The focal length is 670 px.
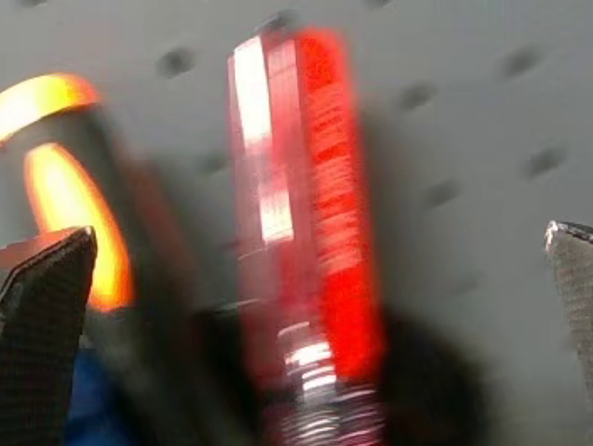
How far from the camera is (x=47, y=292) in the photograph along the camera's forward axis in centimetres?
8.1

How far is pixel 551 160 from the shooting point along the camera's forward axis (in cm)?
18.1

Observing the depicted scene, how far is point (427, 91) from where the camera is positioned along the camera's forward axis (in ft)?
0.566

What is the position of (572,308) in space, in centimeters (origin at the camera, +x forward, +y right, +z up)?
(10.2, 4.1, -1.3)

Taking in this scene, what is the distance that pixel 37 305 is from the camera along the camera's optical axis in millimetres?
78

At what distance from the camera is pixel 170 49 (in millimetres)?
165

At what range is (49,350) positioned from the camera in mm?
81

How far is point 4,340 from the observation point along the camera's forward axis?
6.9 cm

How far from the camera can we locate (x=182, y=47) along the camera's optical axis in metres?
0.165

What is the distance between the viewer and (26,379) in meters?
0.074

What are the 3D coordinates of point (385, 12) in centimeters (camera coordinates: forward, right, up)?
(16.5, 2.2, 5.3)
